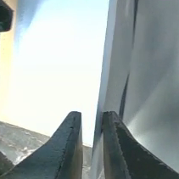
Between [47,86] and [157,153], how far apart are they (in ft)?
0.238

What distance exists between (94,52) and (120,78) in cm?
2.0

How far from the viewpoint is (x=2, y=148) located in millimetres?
248

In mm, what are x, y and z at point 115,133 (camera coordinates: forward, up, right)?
(114, -14, 8)

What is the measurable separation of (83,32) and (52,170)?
120 mm

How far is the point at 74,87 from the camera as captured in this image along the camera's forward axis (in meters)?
0.205

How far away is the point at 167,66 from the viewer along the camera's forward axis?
7.37 inches

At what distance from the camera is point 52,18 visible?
200 mm

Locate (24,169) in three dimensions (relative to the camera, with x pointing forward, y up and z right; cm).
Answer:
(8.8, -1.9, -1.5)

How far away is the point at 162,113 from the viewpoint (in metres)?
0.193

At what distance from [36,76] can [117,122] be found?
0.098 meters

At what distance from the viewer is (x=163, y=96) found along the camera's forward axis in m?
0.192

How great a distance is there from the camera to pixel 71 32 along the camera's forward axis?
0.197 m

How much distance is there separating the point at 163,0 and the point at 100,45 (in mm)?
39

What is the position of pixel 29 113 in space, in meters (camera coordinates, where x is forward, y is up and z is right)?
(0.226, -0.015, -0.037)

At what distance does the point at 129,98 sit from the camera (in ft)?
0.651

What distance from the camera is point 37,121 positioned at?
0.224 meters
